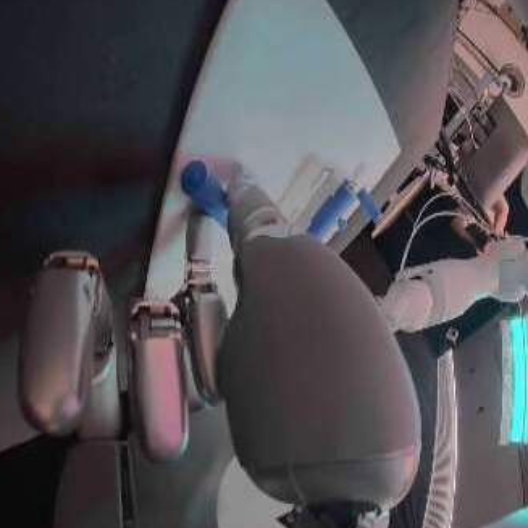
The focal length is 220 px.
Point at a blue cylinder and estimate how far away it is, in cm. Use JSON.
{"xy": [199, 181], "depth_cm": 10.0}
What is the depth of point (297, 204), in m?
0.176
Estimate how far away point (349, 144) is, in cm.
17.7
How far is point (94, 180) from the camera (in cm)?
7.6
